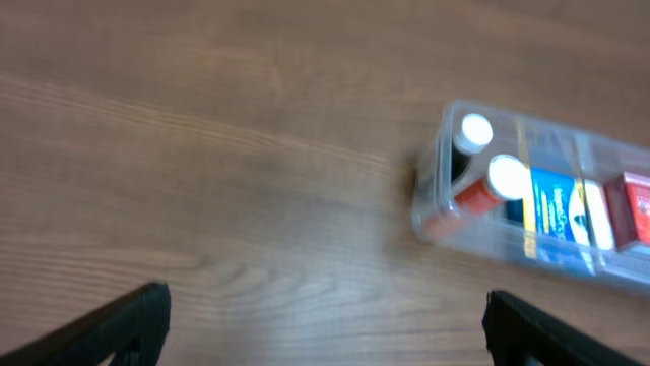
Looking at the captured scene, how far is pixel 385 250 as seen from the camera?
0.356 m

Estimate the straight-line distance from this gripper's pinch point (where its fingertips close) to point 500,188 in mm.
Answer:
209

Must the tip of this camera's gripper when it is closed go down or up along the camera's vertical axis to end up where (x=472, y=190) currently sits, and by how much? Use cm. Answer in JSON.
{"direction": "up", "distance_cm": 2.8}

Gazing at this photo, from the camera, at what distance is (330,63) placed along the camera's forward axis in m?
0.457

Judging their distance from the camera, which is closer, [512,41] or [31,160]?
[31,160]

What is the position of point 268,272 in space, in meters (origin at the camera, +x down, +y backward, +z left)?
(0.088, -0.325, 0.057)

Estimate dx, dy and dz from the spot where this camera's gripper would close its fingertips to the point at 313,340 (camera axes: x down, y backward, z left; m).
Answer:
(0.112, -0.211, 0.011)

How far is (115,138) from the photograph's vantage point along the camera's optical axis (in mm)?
357

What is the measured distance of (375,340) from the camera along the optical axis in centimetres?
31.6

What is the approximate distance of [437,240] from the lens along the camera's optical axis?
13.99 inches

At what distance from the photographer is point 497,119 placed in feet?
1.121

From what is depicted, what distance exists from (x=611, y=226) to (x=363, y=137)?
0.299 m

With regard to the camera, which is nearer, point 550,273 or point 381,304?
point 381,304

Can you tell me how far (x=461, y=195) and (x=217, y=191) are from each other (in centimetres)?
24.4

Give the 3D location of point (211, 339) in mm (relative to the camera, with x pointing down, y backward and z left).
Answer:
(139, -293, 102)

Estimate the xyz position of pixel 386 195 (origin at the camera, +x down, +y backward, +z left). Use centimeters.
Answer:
(1.4, -38.4, -7.0)

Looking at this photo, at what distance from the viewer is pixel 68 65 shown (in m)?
0.386

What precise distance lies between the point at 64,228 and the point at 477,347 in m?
0.421

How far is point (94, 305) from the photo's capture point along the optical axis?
0.946 feet

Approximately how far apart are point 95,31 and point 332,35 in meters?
0.310

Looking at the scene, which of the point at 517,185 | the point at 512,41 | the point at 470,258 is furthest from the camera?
the point at 512,41

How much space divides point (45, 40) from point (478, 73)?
58.4 centimetres

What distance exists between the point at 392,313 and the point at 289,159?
0.654 ft

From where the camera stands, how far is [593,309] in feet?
1.215

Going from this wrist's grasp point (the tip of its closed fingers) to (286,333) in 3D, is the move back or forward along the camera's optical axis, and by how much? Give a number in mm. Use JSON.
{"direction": "forward", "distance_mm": 210}

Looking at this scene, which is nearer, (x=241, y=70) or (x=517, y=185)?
(x=517, y=185)

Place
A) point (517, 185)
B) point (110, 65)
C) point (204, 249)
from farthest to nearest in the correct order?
1. point (110, 65)
2. point (204, 249)
3. point (517, 185)
